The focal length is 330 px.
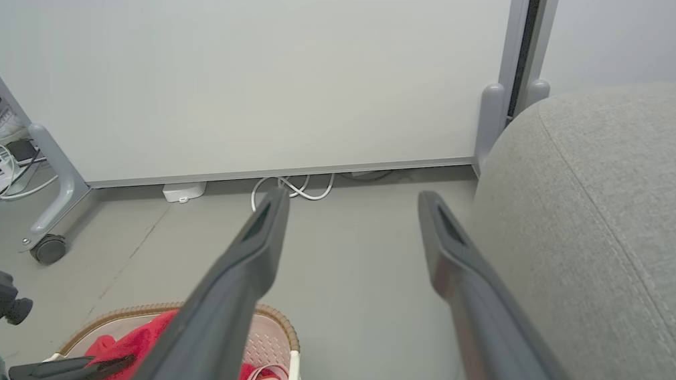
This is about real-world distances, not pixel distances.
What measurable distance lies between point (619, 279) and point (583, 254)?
0.028 m

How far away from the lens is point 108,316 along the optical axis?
1.336ft

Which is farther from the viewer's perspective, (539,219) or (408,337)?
(408,337)

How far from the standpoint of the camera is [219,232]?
0.726m

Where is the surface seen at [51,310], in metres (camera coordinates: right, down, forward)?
(-0.544, 0.228, 0.626)

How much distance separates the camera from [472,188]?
72.4cm

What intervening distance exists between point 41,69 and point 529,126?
0.836m

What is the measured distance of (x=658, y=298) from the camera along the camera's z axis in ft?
0.506

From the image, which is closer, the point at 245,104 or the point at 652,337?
the point at 652,337

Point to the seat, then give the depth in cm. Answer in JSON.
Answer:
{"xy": [632, 224], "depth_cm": 18.6}

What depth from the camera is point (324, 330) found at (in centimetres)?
52.2

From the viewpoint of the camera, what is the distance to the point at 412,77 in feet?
1.897

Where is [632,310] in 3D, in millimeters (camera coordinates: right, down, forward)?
(156, 65, 161)

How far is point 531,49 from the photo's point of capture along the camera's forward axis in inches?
21.04

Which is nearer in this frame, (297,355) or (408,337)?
(297,355)

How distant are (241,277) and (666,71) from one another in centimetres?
79.2

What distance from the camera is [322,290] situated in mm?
580

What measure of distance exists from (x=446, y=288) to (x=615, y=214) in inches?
7.62
